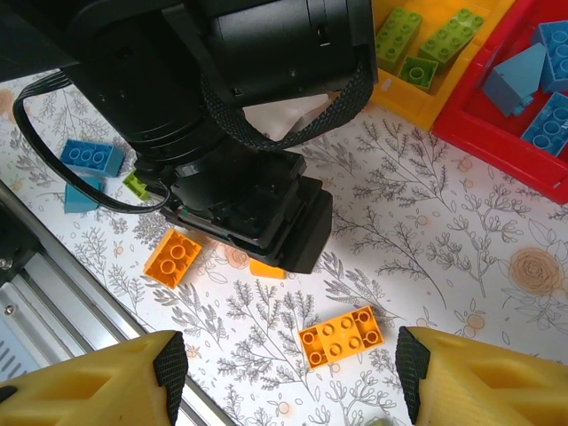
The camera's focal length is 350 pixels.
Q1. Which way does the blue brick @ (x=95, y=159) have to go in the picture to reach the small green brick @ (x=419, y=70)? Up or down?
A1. Up

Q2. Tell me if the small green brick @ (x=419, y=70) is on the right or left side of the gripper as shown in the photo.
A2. Right

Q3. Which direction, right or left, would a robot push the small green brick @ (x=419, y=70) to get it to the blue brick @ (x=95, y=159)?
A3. Left

